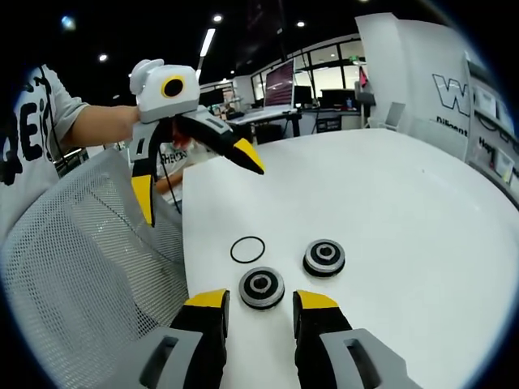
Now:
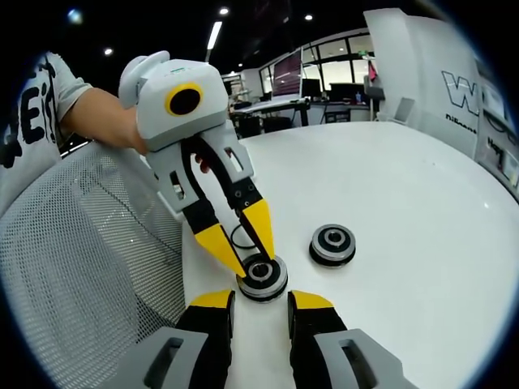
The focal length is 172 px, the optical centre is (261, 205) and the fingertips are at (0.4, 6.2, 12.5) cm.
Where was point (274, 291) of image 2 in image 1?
[273, 301]
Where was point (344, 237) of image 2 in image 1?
[334, 251]
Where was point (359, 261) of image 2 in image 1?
[349, 271]
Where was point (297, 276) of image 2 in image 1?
[292, 286]
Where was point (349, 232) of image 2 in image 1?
[339, 246]
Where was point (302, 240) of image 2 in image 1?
[296, 253]
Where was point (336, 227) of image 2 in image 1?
[327, 242]
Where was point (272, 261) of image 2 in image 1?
[271, 274]
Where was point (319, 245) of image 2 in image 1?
[311, 258]
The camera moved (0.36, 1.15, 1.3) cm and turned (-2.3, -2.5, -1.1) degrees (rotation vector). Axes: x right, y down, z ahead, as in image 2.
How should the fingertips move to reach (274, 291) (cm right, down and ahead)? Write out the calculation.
In image 1: (273, 301)
Lens distortion: too large to triangulate
Estimated depth ≈ 11.8 cm
Right of the camera ≈ 1.0 cm
Down from the camera ≈ 6.5 cm
From the fingertips = (right, down, depth) − fingertips = (1.0, 6.5, 11.8) − (0.4, 6.2, 12.5) = (0.6, 0.3, -0.7) cm
Between the fingers? yes
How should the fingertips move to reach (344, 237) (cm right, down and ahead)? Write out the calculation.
In image 1: (334, 251)
Lens distortion: small
Without the rotation = (334, 251) rotated by (2.3, 2.5, 1.1) degrees = (341, 246)
Disparity in y = 246 − 237 = 9 px, too small to triangulate
Estimated depth ≈ 14.1 cm
Right of the camera ≈ 7.5 cm
Down from the camera ≈ 2.9 cm
From the fingertips = (right, down, depth) − fingertips = (7.5, 2.9, 14.1) − (0.4, 6.2, 12.5) = (7.1, -3.3, 1.6) cm
Between the fingers? no
